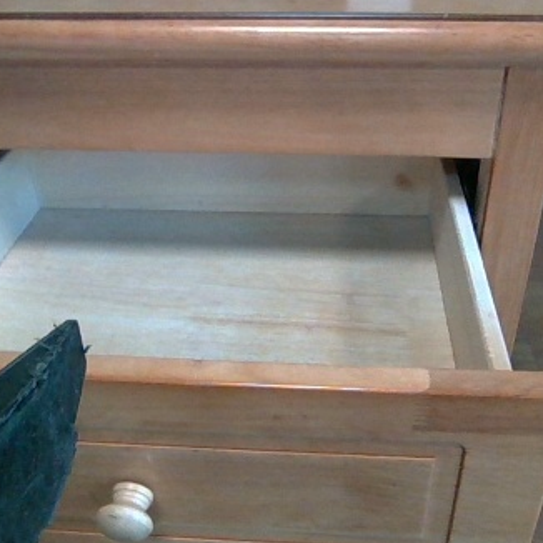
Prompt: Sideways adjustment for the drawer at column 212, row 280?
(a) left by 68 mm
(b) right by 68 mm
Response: a

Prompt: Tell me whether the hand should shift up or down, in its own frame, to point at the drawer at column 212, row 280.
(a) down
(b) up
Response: a

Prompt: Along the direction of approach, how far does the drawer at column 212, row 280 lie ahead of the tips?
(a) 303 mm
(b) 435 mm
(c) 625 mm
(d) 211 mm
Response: a

